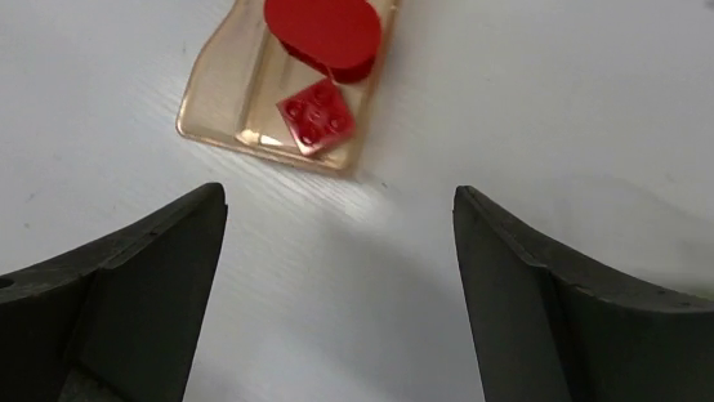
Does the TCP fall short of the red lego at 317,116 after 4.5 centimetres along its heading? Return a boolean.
true
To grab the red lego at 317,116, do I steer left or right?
left
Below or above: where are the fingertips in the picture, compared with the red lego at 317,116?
below
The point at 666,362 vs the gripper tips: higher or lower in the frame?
lower
